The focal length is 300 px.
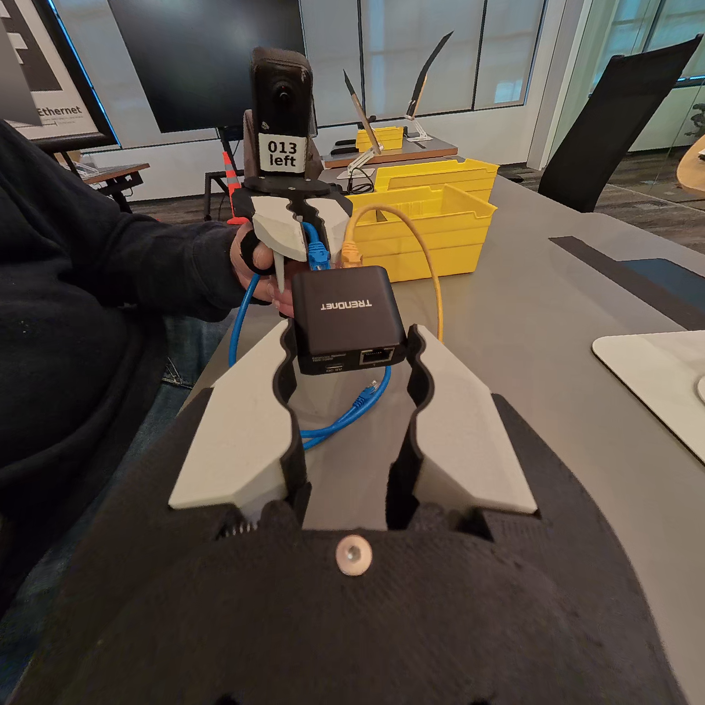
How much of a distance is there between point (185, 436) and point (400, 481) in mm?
195

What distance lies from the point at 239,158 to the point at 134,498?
486.3cm

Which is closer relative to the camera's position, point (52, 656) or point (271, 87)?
point (52, 656)

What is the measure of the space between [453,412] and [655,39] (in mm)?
6612

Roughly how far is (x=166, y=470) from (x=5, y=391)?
0.850 feet

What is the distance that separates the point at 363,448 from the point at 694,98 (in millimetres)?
6699

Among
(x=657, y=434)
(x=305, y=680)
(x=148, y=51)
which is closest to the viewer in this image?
(x=305, y=680)

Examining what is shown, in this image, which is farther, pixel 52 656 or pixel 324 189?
pixel 324 189

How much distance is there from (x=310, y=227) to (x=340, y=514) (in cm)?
20.5

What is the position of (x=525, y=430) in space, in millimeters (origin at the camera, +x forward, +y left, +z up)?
(78, -46, -21)

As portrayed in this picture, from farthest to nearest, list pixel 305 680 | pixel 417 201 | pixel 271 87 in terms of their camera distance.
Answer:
pixel 417 201, pixel 271 87, pixel 305 680

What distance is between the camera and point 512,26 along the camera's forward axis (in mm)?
3709

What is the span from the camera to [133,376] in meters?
0.333

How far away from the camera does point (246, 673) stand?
0.038m

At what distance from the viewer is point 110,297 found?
37.3cm

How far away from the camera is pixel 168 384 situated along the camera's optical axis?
364mm

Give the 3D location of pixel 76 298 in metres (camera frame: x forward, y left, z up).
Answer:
(0.292, 0.273, 0.053)

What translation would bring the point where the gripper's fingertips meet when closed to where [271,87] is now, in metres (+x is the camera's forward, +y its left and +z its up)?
(0.062, 0.060, 0.178)

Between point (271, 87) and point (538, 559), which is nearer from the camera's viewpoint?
point (538, 559)

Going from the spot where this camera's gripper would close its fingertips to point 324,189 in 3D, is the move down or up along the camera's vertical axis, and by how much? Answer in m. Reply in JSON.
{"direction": "up", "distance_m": 0.123}

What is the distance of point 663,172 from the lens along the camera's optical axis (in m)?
3.505

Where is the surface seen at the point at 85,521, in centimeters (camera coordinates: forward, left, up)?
(25.0, 22.6, -14.3)

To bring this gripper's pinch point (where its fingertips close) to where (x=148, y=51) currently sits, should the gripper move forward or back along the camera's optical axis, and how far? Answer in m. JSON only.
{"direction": "forward", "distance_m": 2.654}

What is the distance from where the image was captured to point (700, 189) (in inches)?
9.75

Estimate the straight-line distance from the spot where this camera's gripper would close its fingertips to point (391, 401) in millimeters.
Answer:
166

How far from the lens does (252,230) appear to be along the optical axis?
0.727ft

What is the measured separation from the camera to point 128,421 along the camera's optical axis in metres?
0.307
